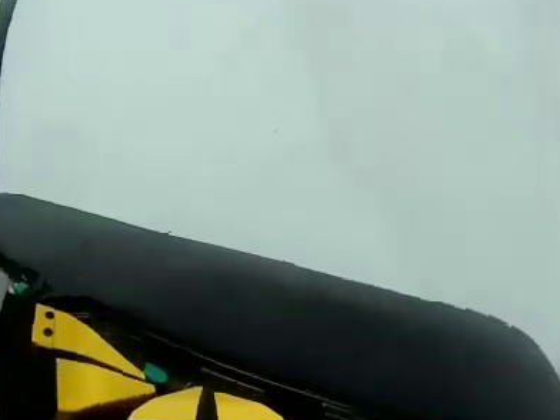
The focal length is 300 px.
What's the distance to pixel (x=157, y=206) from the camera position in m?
Its depth is about 0.454 m.
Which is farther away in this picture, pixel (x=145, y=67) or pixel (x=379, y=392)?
Pixel (x=145, y=67) lies farther out.
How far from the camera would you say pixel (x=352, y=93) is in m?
Looks like 0.351 m.
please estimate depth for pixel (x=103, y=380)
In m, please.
Its depth is about 0.083 m.
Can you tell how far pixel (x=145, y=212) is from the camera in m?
About 0.463 m from the camera.
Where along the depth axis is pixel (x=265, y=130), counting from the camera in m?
About 0.389 m.
